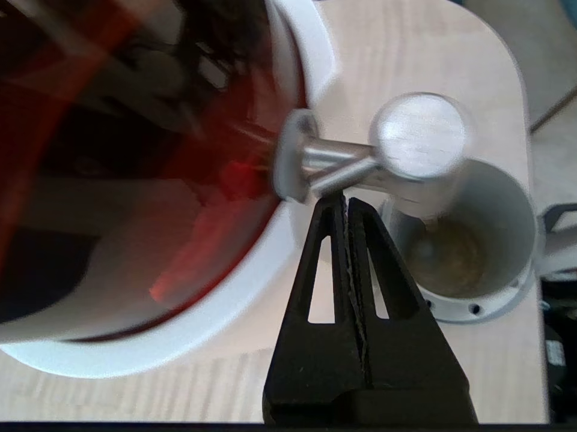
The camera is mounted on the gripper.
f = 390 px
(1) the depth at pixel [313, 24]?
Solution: 17.9 cm
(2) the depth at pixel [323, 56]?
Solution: 17.0 cm
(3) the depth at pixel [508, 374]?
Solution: 30.8 cm
